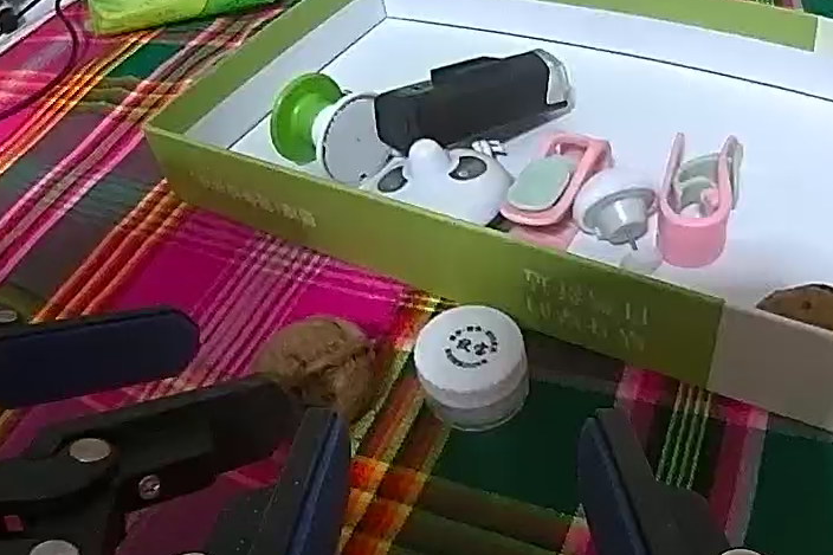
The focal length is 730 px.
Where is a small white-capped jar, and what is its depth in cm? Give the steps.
Position in the image: (472, 363)
Edge pixels: (459, 305), (484, 429)
Span in the image = sqrt((484 - 459)**2 + (429 - 305)**2) = 126 px
True span ~ 3.1 cm
Distance from the camera = focal length * true span / span in the image = 730 * 3.1 / 126 = 18.0 cm
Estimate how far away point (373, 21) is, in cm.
33.6
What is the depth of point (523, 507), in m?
0.161
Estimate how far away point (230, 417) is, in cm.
13.3
